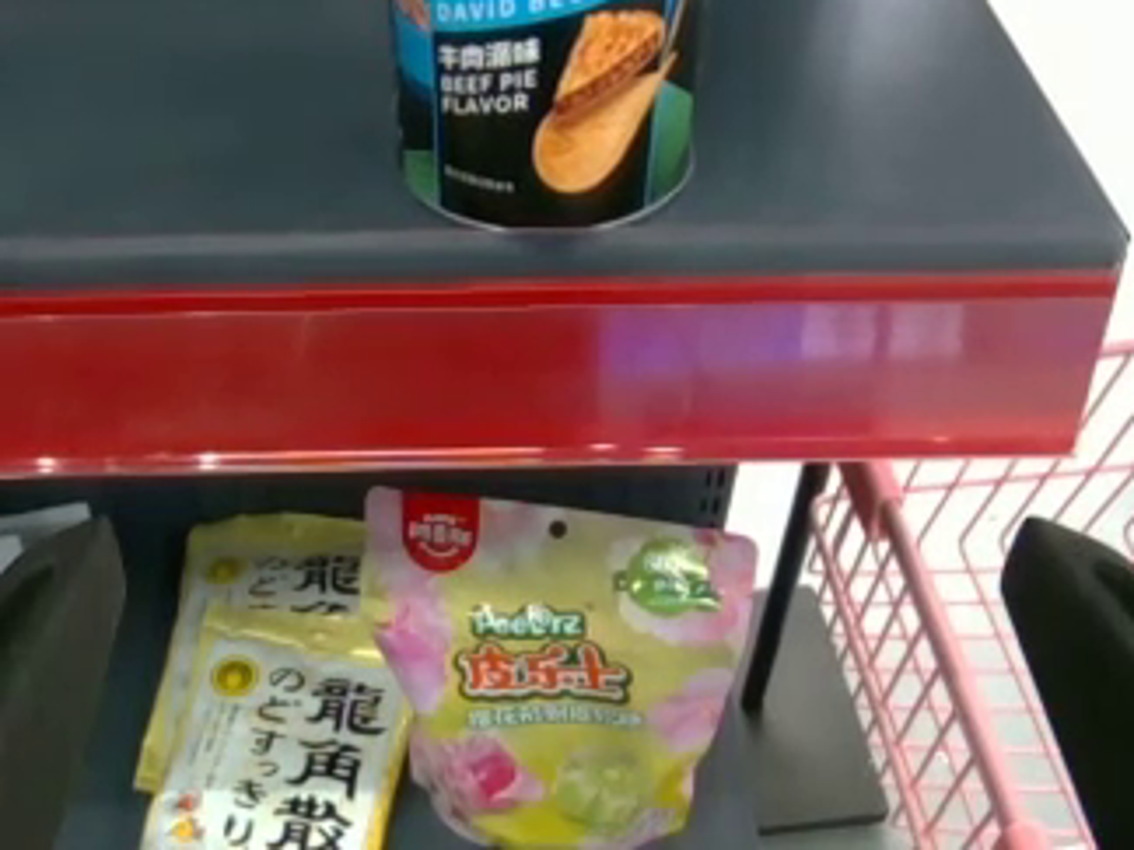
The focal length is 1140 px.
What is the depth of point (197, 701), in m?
0.643
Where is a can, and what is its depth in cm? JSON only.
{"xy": [547, 54], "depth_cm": 22.1}
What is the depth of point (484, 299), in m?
0.255
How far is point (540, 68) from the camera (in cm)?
22.3
